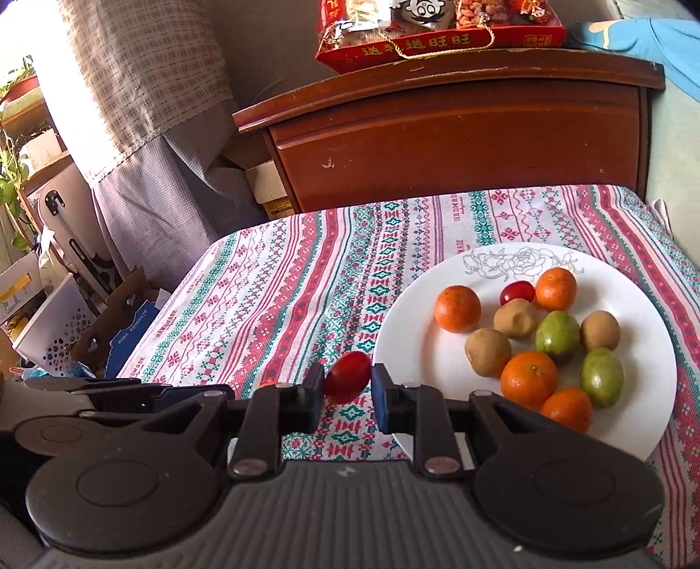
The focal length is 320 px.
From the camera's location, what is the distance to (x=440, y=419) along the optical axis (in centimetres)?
7.7

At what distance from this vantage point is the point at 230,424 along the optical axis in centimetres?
8.6

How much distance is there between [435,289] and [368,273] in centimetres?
7.0

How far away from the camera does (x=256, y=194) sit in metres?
0.559

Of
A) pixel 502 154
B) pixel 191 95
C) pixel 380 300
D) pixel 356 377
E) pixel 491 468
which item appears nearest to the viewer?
pixel 491 468

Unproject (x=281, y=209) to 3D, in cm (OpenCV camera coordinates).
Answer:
(-11.8, -15.6, 58.4)

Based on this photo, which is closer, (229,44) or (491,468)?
(491,468)

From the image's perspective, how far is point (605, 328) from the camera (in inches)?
5.67

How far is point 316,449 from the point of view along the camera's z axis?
0.181 meters

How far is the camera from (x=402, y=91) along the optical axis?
0.275m

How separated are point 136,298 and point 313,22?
2.349 feet

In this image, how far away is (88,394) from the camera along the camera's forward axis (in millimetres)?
131

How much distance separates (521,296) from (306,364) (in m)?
0.160

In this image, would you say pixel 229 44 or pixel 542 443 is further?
pixel 229 44

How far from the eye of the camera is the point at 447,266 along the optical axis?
249mm

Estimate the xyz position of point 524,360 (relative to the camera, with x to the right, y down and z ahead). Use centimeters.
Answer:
(9.4, 3.5, 15.1)

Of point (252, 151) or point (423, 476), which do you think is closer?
point (423, 476)

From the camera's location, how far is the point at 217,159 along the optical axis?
1.742 ft

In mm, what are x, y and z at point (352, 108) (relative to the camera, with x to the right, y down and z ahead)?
(8, -194, 303)

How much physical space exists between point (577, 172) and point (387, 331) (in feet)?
0.912

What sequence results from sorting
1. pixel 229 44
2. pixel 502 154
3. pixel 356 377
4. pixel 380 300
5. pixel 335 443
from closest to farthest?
pixel 356 377, pixel 335 443, pixel 380 300, pixel 502 154, pixel 229 44

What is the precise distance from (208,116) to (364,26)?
324mm

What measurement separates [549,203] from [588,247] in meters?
0.074
